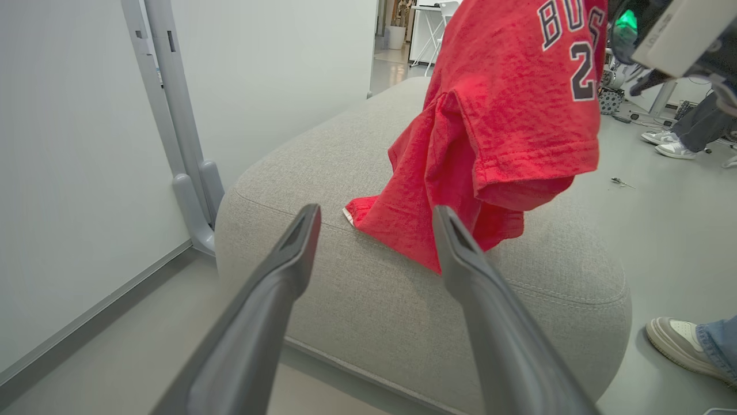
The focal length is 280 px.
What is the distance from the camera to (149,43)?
0.46 metres

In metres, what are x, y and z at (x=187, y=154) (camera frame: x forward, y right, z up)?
(0.589, -0.392, 0.139)

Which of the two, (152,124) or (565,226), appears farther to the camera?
(152,124)

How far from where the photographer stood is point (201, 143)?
0.61 meters

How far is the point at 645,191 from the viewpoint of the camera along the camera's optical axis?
111.5 cm

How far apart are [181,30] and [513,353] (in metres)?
0.70

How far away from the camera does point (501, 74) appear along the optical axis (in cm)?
16.5

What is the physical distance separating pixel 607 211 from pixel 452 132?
1110 millimetres

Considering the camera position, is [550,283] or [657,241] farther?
[657,241]

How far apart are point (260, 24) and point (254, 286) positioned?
789mm

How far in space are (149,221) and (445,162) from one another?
24.14 inches

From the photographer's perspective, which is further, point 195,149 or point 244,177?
point 195,149

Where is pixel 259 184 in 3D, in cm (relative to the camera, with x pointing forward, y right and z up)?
(39.3, -15.5, 4.9)

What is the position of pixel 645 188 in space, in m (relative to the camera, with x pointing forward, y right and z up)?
(1.140, 1.185, 0.131)

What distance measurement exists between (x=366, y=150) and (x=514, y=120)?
12.02 inches

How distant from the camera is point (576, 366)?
27.5 centimetres

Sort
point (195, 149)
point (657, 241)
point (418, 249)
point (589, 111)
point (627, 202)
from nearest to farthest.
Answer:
1. point (589, 111)
2. point (418, 249)
3. point (195, 149)
4. point (657, 241)
5. point (627, 202)

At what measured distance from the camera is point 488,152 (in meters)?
0.16

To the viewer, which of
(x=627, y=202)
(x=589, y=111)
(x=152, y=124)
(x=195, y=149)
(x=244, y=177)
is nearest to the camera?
(x=589, y=111)

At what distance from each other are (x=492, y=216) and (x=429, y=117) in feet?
0.30

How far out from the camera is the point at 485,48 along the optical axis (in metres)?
0.18

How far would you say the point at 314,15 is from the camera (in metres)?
0.82

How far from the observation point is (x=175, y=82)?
0.52 meters
